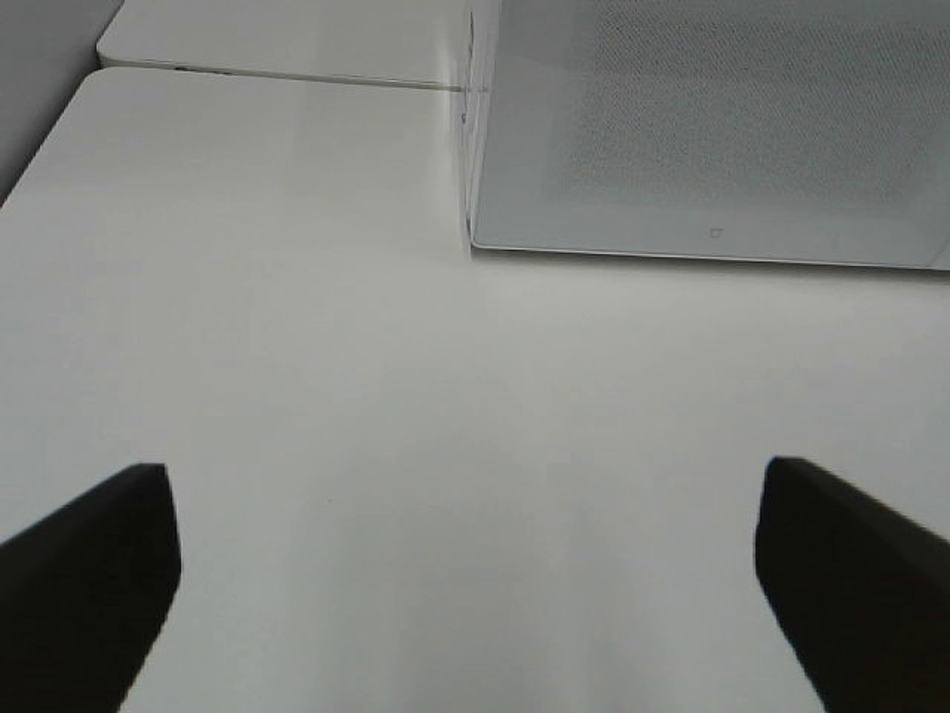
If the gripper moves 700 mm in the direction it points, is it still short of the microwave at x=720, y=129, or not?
no
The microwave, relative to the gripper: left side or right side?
right
